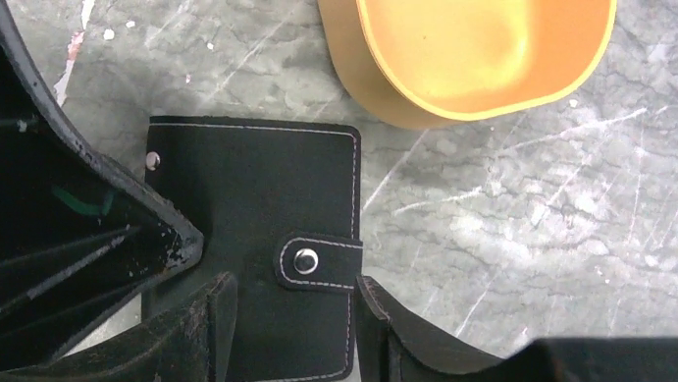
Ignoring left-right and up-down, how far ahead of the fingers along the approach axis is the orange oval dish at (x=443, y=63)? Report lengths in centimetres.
Approx. 9.3 centimetres
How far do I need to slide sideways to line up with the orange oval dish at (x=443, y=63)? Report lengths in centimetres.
Right: 6.2 centimetres
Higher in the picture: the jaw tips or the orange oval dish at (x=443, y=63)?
The orange oval dish at (x=443, y=63)
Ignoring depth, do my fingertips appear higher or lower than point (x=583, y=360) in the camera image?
Higher
